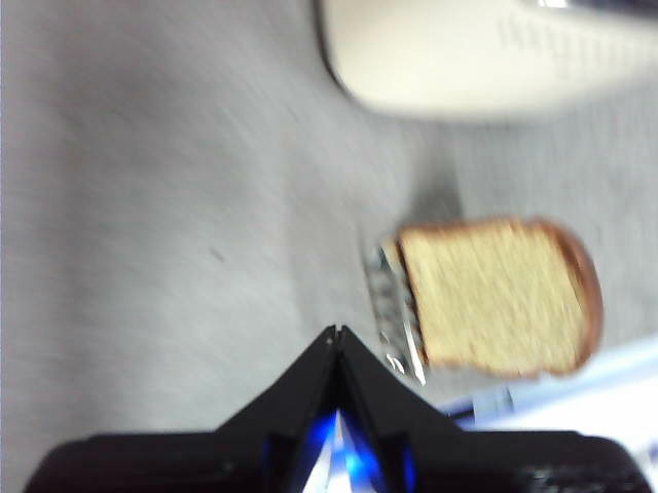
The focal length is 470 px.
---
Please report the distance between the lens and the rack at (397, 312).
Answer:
around 36.6 cm
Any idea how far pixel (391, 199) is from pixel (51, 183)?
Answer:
around 23.1 cm
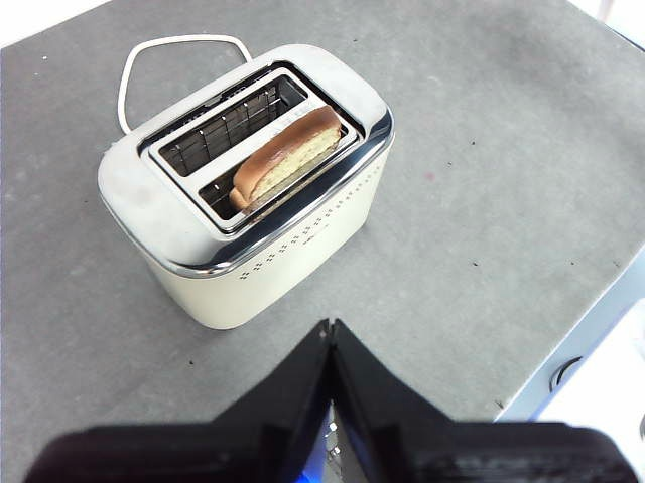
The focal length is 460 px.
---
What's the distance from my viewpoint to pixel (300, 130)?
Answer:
around 35.8 cm
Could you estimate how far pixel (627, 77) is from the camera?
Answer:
around 72.6 cm
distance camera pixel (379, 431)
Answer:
around 6.8 cm
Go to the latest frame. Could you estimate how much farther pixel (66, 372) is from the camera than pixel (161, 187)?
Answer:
around 10.3 cm
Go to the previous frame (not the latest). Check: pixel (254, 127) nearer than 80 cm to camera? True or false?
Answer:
true
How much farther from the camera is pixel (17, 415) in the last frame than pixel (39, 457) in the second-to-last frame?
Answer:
18.2 cm
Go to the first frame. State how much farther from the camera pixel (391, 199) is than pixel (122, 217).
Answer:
around 8.2 cm
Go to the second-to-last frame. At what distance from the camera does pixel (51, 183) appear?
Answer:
around 27.4 cm
